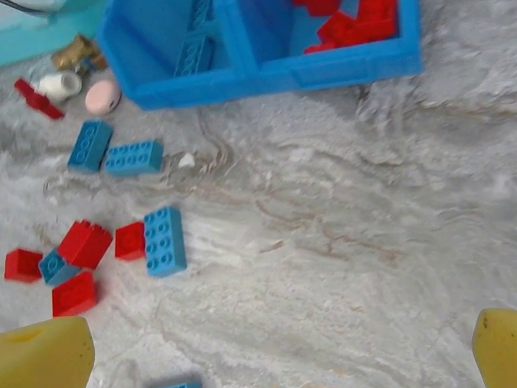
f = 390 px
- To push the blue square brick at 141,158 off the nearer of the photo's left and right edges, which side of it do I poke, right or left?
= right
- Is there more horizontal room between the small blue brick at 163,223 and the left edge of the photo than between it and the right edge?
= no
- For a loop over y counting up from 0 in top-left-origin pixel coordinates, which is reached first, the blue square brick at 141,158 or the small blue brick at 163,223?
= the blue square brick
